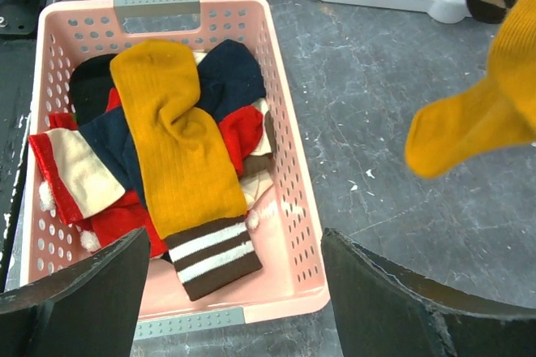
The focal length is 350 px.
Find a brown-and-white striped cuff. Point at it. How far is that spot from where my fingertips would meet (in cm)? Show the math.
Where the fingertips would meet: at (235, 235), depth ≈ 15.0 cm
Brown-and-white striped cuff: at (213, 255), depth ≈ 30.4 cm
Forward = object depth − fingertip depth = 30.4 − 15.0 = 15.4 cm
Right of the fingertips ≈ -2.0 cm
Down from the fingertips ≈ 3.5 cm
Straight-line distance = √(forward² + right² + down²) = √(15.4² + (-2.0)² + 3.5²) = 15.9 cm
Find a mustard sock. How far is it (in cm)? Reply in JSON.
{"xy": [456, 119], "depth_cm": 23.2}
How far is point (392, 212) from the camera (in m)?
0.36
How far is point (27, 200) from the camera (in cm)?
25.2
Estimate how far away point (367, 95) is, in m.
0.41
